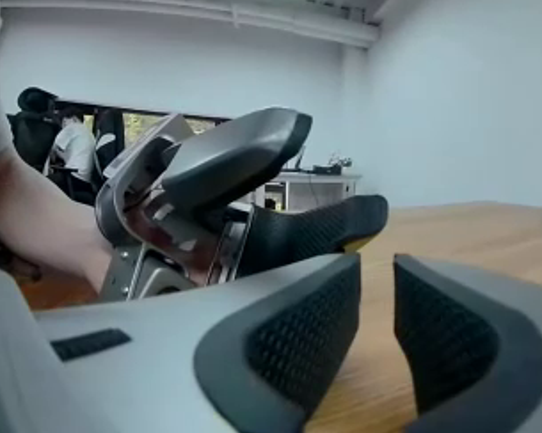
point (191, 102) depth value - 3.28 m
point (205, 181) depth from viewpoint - 0.14 m
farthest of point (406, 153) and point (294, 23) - point (294, 23)
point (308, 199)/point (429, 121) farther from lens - point (308, 199)
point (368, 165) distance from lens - 2.94 m
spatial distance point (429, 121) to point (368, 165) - 1.25 m
